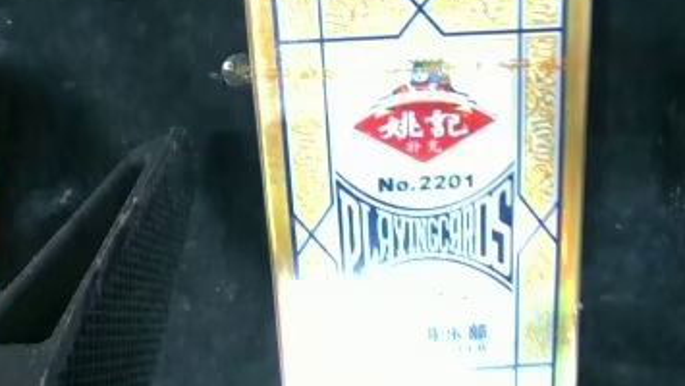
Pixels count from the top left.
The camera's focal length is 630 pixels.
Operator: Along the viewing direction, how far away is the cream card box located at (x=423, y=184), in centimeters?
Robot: 12 cm
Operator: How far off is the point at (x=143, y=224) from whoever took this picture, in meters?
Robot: 0.10 m
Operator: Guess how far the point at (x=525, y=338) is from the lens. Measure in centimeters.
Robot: 13 cm
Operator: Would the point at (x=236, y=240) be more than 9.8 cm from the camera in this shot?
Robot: yes
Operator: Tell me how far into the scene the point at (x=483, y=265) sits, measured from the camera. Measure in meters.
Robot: 0.12 m
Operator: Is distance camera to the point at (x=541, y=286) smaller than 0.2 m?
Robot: yes
